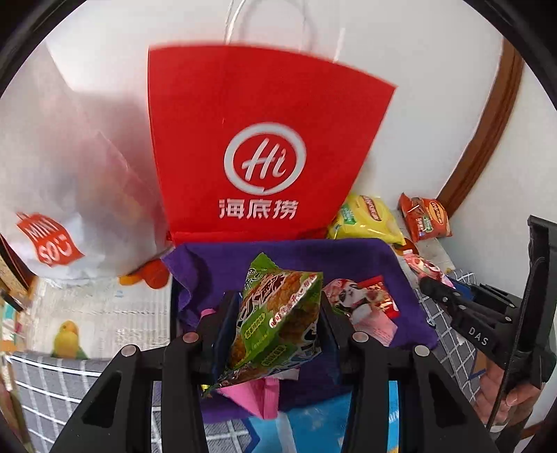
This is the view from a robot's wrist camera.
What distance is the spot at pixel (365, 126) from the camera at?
0.184m.
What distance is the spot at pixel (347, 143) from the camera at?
0.200m.
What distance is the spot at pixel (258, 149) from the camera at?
0.195m.
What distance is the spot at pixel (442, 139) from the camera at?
0.339m.
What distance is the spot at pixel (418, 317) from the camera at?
0.245m.
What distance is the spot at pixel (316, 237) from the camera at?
0.315m.
